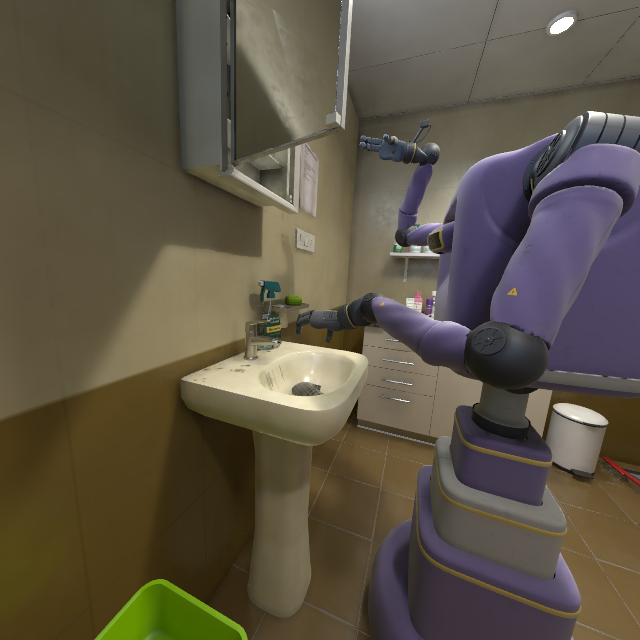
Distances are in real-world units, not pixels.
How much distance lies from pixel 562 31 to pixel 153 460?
237.0cm

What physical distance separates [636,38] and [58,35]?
7.521 feet

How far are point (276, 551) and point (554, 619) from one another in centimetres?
72.0

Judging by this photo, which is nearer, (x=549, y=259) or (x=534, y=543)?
(x=549, y=259)

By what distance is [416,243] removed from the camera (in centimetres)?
102.0

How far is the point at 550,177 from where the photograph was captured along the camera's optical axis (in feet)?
1.142

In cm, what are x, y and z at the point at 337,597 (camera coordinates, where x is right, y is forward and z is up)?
(6.3, 90.9, -99.5)

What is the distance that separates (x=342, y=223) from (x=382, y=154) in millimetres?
980

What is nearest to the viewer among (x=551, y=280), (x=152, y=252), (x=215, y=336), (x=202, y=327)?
(x=551, y=280)

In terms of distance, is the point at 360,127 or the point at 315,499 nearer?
the point at 315,499

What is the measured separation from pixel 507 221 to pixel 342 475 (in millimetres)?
1496

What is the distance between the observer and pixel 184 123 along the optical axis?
1.894 feet

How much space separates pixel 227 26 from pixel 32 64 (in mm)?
428

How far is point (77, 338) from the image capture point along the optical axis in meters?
0.446

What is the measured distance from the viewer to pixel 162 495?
64.8 cm

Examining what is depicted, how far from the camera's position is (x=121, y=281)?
1.648 feet

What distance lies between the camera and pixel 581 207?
1.028 feet

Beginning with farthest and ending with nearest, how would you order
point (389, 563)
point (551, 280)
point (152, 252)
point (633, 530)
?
point (633, 530) → point (389, 563) → point (152, 252) → point (551, 280)

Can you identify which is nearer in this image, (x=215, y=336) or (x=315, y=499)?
(x=215, y=336)

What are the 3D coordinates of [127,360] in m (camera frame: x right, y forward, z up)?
(-0.402, 0.530, -0.085)

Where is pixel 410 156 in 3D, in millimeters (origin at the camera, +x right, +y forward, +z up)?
(306, 858, 553)

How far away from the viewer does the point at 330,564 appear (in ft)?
3.322

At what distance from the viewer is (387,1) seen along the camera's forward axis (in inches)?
44.09
